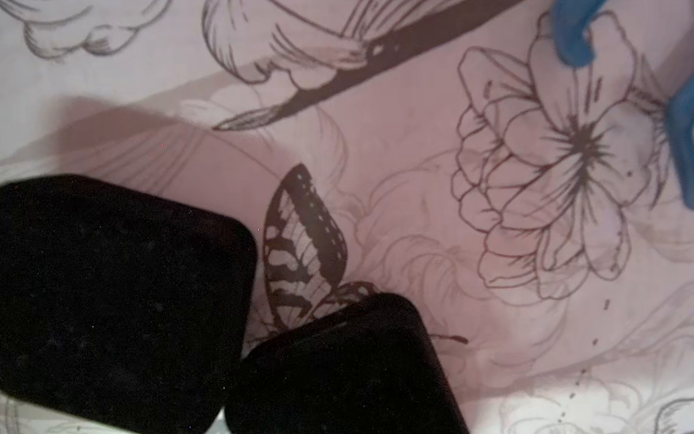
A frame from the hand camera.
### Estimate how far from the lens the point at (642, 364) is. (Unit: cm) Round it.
Its depth is about 10 centimeters.

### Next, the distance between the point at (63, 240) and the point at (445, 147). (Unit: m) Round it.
0.09 meters or so.

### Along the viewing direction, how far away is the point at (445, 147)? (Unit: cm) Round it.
The depth is 9 centimeters.

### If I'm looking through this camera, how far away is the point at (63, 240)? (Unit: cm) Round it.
8 centimeters.

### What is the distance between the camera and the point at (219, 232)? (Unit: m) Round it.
I'd say 0.09 meters.

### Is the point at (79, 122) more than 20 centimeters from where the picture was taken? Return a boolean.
false

